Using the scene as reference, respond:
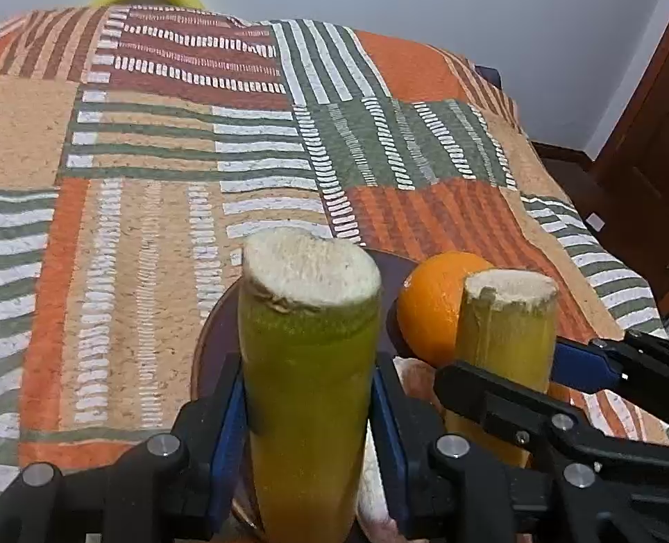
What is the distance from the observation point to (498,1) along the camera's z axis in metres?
1.20

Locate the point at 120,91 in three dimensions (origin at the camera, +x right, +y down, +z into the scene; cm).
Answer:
(-18.4, -15.6, 31.1)

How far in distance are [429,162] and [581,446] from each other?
0.32 meters

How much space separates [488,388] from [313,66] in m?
0.42

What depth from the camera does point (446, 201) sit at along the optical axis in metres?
0.34

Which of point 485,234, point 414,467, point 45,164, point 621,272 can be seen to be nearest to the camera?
point 414,467

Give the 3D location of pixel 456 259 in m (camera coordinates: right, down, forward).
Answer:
(0.068, -0.006, 0.229)

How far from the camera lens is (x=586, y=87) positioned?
1619mm

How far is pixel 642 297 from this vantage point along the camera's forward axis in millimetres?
351

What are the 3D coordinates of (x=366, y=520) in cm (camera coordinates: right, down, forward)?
(1.4, 10.1, 15.1)

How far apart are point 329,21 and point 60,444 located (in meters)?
1.30

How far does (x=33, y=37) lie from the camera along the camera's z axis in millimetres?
302

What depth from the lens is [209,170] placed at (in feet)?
1.02

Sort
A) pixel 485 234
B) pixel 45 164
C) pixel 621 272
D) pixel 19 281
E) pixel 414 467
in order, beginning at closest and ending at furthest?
pixel 414 467 < pixel 19 281 < pixel 45 164 < pixel 485 234 < pixel 621 272

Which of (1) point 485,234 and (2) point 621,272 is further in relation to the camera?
(2) point 621,272

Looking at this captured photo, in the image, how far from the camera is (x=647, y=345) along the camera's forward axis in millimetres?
147

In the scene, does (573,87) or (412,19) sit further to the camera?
(573,87)

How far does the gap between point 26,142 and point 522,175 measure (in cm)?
48.1

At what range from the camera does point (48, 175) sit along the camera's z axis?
0.823 ft

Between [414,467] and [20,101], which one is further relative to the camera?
[20,101]

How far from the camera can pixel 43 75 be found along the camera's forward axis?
28.2 cm

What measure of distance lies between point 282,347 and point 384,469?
1.39 inches

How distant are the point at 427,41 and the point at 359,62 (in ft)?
3.38
